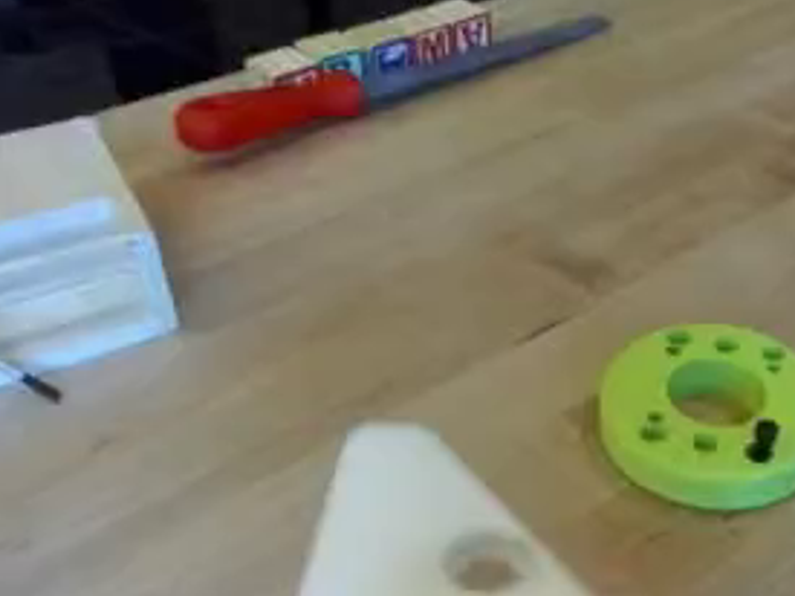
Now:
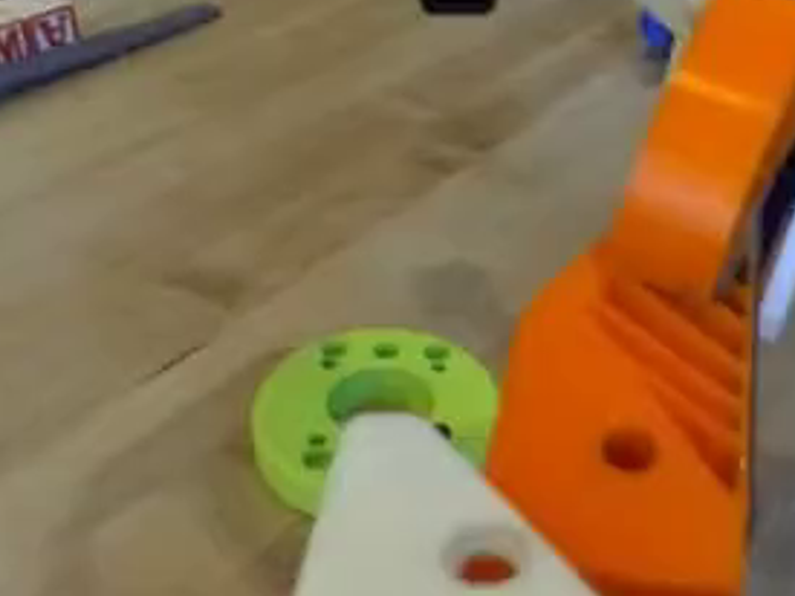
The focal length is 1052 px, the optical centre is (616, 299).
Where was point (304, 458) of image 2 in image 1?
[642, 432]
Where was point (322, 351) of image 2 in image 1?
[668, 338]
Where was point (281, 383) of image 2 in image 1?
[628, 362]
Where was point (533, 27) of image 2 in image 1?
out of view
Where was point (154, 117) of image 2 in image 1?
[545, 115]
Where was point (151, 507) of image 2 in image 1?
[508, 454]
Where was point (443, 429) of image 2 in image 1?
[771, 425]
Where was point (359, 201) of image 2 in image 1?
[715, 205]
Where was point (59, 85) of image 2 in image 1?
[473, 82]
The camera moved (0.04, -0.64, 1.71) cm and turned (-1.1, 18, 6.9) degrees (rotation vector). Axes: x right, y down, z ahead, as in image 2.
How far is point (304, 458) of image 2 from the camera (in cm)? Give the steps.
In image 1: (642, 432)
Lens distortion: small
Without the rotation = (642, 432) rotated by (1.1, -18, -6.9) degrees = (319, 433)
Shift in y = 433 - 458 = -25 px
Pixels from centre = 433 - 299 = 134 px
Depth = (focal length · move down - pixels from centre · move ahead) / shift = (1052 · (-0.64) - 134 · 1.71) / (-25) = (-673.28 - 229.14) / (-25) = -902.42 / (-25) = 36.1 cm
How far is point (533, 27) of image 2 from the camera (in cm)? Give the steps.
In image 1: out of view, so can't triangulate
Depth ≈ 71.9 cm
